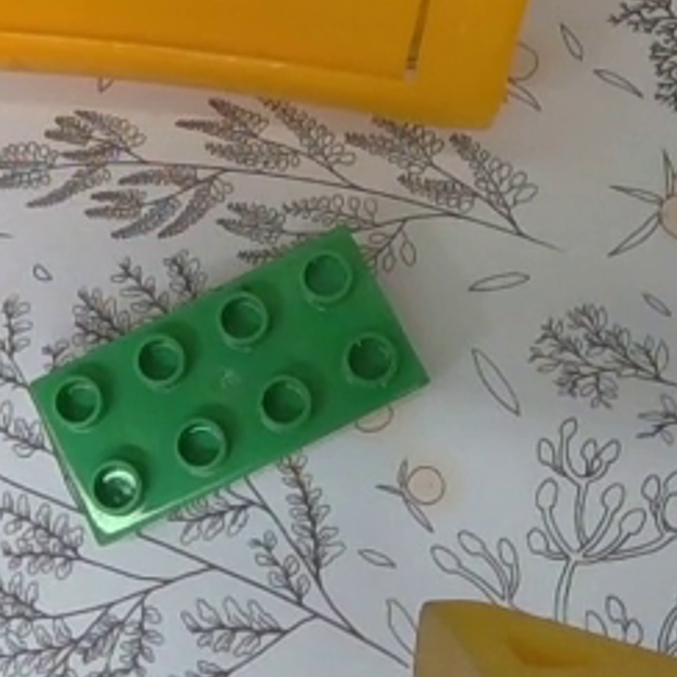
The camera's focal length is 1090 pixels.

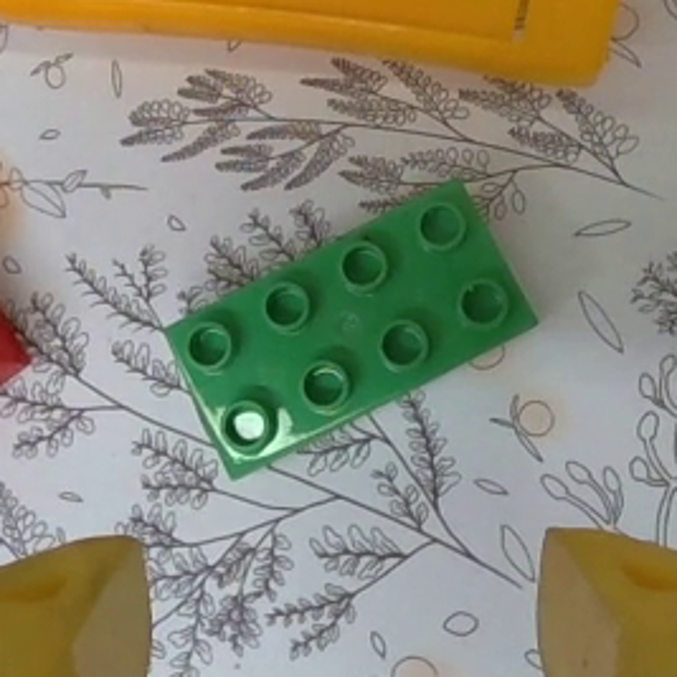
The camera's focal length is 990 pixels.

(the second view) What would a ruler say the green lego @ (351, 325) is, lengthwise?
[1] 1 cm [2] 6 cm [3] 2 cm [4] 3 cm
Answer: 2
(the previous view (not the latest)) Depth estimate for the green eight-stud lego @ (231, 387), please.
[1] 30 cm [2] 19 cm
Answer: 2
